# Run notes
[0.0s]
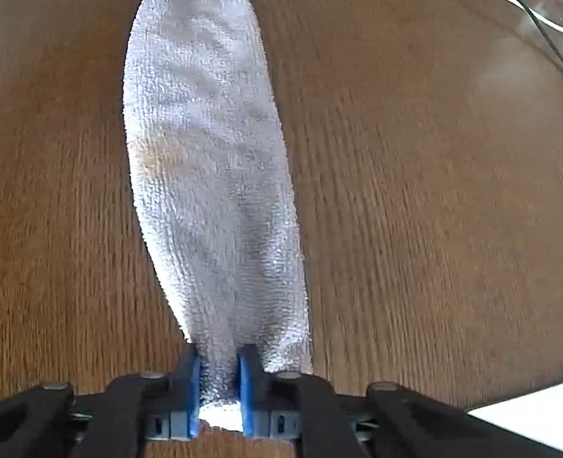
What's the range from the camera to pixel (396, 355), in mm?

174 mm

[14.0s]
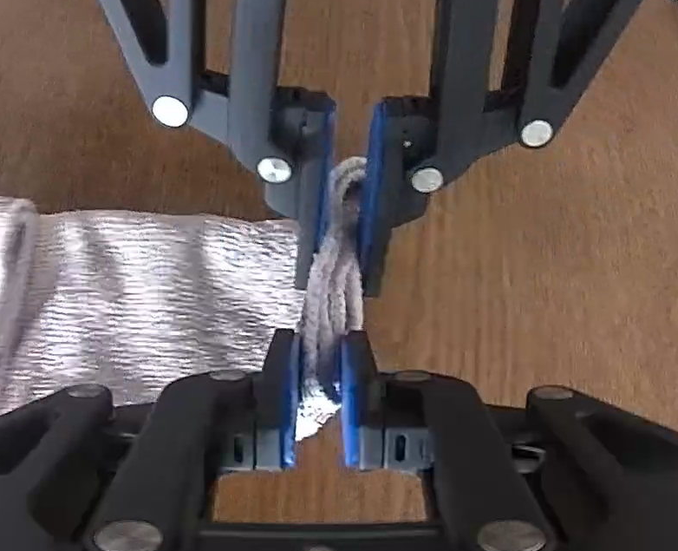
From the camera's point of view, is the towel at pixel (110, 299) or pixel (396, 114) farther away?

The towel at pixel (110, 299)

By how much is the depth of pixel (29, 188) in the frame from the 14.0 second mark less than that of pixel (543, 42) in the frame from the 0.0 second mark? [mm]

83 mm

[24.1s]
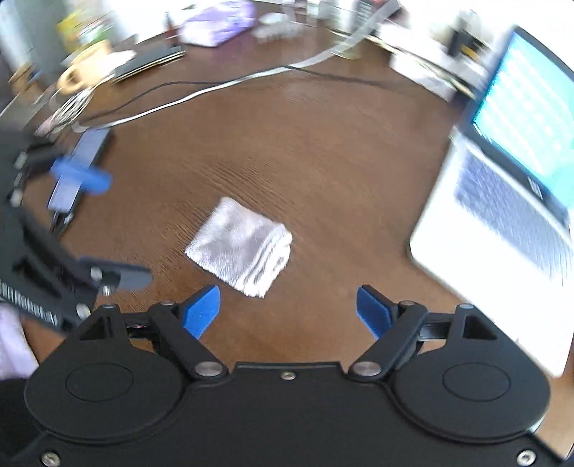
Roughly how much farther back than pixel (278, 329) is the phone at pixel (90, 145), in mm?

96 mm

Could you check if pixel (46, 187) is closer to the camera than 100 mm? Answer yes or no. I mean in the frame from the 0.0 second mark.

No

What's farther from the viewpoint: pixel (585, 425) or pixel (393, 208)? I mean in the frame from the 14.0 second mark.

Pixel (393, 208)

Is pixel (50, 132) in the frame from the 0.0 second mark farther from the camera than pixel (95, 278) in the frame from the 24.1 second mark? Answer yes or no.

Yes

